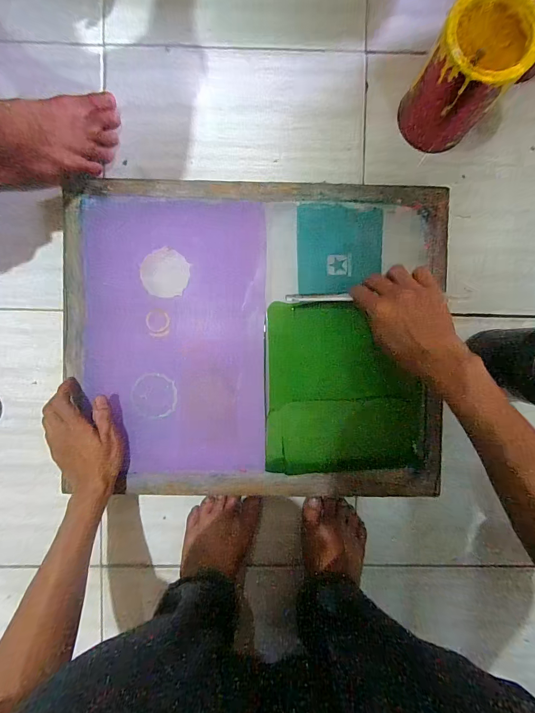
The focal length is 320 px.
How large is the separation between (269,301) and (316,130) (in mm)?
267

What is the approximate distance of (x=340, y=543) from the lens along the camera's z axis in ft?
1.54

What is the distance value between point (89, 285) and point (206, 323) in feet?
0.56

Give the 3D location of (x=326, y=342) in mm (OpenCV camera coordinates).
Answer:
(86, -21, 460)

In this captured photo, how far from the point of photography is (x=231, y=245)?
44.8 cm

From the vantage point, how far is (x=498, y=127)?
1.562ft

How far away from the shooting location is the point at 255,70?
46.1 cm

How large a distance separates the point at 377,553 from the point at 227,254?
53.5 cm

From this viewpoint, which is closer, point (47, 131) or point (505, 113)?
point (47, 131)

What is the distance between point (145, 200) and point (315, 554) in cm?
55.9

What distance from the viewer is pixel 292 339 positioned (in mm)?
459

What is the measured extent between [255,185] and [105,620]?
2.263ft

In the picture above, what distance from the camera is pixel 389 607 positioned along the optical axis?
508mm

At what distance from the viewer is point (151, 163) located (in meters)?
0.48

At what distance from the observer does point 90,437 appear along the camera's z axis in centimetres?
42.3

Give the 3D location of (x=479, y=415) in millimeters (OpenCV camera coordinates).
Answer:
(202, 56, 298)

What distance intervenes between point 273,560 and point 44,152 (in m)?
0.66

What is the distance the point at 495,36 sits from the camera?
387mm

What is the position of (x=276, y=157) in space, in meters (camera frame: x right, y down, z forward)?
(0.013, -0.300, 0.471)
